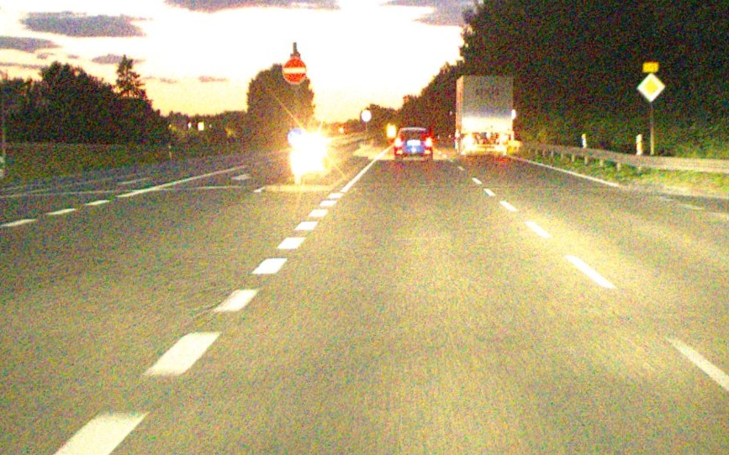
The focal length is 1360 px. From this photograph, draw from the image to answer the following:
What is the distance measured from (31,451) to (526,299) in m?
6.94

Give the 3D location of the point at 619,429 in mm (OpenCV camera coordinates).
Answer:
(1391, 1052, 7446)

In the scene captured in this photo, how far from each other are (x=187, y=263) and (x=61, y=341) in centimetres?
625

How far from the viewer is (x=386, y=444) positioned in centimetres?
715

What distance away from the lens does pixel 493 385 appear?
8738 mm

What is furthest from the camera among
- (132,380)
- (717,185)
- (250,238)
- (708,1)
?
(708,1)

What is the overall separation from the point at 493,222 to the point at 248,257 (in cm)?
744

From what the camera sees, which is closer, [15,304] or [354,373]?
[354,373]

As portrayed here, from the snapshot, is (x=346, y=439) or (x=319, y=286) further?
(x=319, y=286)

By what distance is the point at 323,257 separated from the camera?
57.9 feet

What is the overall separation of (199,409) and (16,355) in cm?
243

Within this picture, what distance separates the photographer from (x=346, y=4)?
3205 cm

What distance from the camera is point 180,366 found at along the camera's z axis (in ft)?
31.2

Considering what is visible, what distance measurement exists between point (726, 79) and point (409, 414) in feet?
108

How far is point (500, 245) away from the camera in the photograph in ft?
63.4

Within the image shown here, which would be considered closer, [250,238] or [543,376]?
[543,376]

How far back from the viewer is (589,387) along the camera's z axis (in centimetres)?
870

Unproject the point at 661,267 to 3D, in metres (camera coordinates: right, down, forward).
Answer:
(3.52, 0.46, 16.03)

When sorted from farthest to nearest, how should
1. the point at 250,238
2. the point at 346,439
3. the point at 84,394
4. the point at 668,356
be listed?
the point at 250,238 > the point at 668,356 > the point at 84,394 > the point at 346,439

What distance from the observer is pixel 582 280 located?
14653mm

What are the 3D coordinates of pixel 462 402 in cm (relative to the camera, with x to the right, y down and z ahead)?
(59, 101, 831)

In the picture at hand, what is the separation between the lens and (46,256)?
18.7m

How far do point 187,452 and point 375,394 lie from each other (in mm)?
1706
